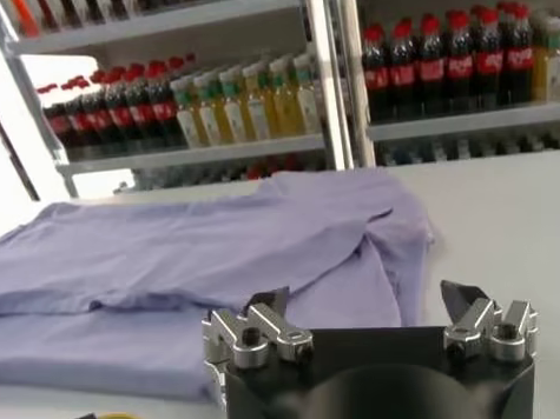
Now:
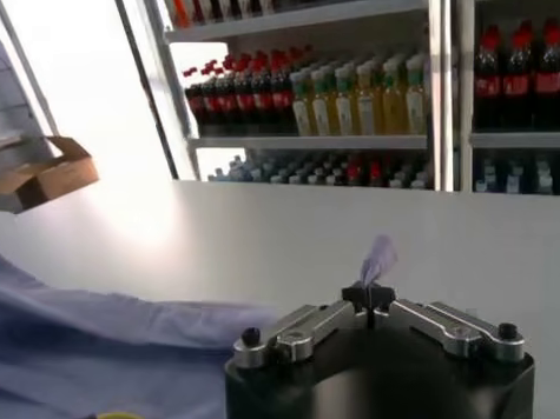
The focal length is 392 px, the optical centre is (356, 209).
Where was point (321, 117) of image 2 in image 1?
[210, 125]
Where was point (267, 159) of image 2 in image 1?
[156, 180]
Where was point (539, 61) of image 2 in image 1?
[420, 52]
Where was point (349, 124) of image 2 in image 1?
[242, 130]
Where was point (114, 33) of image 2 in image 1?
out of view
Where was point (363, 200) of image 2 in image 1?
[254, 193]
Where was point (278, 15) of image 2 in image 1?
[148, 18]
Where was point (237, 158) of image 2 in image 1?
[123, 184]
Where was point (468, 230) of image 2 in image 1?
[366, 204]
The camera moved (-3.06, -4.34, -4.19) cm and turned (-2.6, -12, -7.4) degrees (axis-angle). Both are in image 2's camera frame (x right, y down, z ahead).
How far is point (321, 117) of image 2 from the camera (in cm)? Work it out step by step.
In image 1: (210, 125)
Lens distortion: small
Without the rotation = (210, 125) rotated by (2.6, 12, 7.4) degrees = (309, 99)
Disparity in y = 99 - 117 = -18 px
Pixels from centre = 99 - 209 = -110 px
Depth = (focal length * move down - pixels from centre * move ahead) / disparity = (392 * (-4.34) - (-110) * (-4.19)) / (-18) = (-1701.28 - 460.9) / (-18) = -2162.18 / (-18) = 120.1 cm
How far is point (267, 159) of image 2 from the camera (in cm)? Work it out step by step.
In image 1: (156, 180)
Lens distortion: small
Without the rotation = (156, 180) rotated by (2.6, 12, 7.4) degrees = (256, 146)
Disparity in y = 146 - 159 = -13 px
Pixels from centre = 146 - 209 = -63 px
Depth = (focal length * move down - pixels from centre * move ahead) / disparity = (392 * (-4.34) - (-63) * (-4.19)) / (-13) = (-1701.28 - 263.97) / (-13) = -1965.25 / (-13) = 151.2 cm
